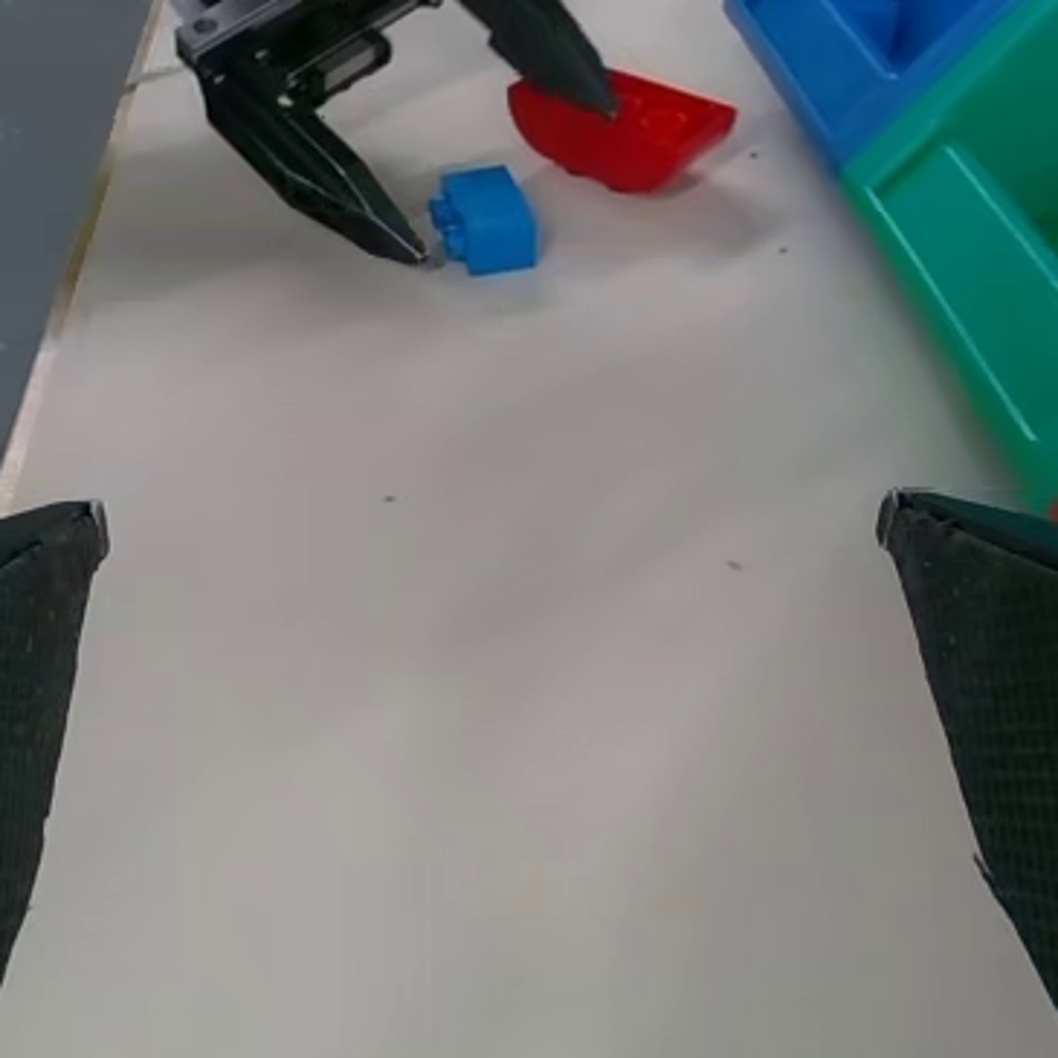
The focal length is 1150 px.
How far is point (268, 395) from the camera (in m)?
0.282
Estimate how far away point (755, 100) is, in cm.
38.3
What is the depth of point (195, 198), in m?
0.348
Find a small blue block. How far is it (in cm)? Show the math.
Pixel: (482, 213)
Endpoints: (476, 172), (494, 272)
Span in pixels = √((494 − 476)² + (272 − 172)²) = 102 px
Real span ≈ 2.9 cm
Depth = focal length × real span / span in pixels = 1150 × 2.9 / 102 = 32.7 cm
